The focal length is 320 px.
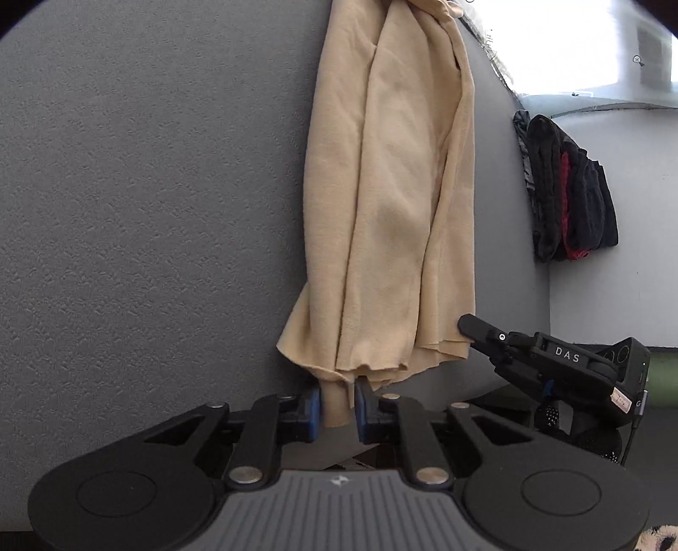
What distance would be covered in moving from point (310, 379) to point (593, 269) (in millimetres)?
883

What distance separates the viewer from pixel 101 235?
0.288ft

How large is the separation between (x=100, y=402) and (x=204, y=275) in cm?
6.6

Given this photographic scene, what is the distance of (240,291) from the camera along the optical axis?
0.131 metres

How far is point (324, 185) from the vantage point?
0.471 ft

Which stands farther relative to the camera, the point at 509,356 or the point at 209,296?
the point at 509,356

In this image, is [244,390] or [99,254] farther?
[244,390]

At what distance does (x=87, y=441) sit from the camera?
0.082m

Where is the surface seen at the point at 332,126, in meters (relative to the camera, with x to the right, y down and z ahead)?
(-0.003, -0.094, 0.145)

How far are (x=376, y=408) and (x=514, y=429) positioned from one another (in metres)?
0.047

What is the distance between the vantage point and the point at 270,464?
0.064m

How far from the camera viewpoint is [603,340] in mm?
628

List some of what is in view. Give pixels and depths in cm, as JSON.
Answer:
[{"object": "tan garment", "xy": [394, 191], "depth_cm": 16.9}, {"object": "grey counter", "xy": [148, 212], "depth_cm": 10.1}]

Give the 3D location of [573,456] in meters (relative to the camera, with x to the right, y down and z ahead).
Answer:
(0.057, 0.036, 0.055)

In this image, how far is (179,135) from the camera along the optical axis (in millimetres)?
106

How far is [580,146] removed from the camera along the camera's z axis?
2.111 ft

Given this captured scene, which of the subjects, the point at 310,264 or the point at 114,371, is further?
the point at 310,264

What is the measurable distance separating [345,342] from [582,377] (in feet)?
0.602
